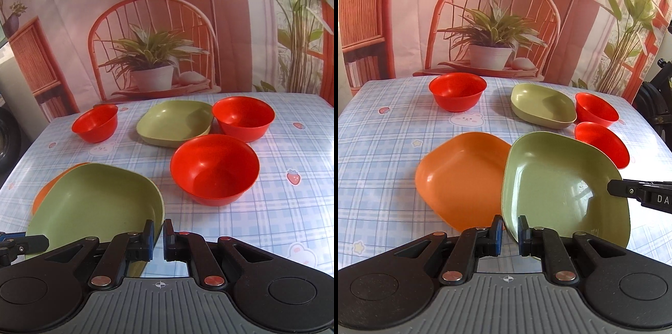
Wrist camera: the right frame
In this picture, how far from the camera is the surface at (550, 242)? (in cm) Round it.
8 cm

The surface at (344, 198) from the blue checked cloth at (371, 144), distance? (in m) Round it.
0.11 m

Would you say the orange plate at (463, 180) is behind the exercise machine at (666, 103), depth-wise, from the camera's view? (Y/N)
N

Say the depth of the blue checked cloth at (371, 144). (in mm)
283 mm

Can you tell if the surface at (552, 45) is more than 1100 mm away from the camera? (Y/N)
N

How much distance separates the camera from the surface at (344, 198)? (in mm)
210 mm

